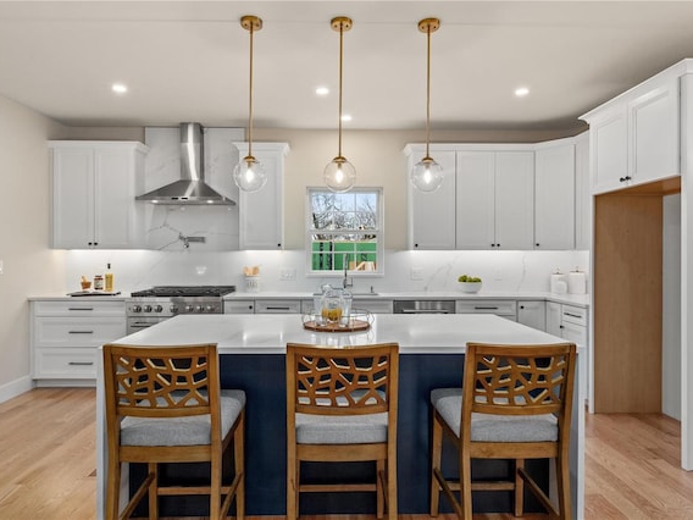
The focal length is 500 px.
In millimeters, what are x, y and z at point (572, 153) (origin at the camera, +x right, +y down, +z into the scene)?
(2262, -1068, 5029)

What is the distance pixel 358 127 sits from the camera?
539cm

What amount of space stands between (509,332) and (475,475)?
2.47 feet

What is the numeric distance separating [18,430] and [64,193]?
2.47 m

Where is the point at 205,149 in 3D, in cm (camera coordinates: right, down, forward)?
(-154, -121, 541)

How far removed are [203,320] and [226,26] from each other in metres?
1.83

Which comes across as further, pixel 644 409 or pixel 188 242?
pixel 188 242

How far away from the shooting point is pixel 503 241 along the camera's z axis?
5281 millimetres

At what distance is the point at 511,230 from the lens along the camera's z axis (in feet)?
17.3

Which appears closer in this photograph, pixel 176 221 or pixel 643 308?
pixel 643 308

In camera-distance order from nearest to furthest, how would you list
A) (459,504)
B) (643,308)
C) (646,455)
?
(459,504)
(646,455)
(643,308)

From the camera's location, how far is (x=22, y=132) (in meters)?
4.64

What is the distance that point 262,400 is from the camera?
2497 mm

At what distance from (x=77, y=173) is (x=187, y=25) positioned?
2.78 meters

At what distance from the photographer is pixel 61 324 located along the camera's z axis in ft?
15.7

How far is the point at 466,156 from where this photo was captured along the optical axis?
5.26m

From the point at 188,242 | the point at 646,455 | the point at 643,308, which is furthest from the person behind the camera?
the point at 188,242

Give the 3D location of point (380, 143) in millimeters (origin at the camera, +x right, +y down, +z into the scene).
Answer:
(370, -1292, 5525)

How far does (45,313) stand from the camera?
478cm

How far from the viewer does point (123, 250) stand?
545 cm

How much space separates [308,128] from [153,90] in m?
1.73

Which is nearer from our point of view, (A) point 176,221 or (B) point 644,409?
(B) point 644,409

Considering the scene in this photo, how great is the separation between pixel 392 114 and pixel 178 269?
2835 mm
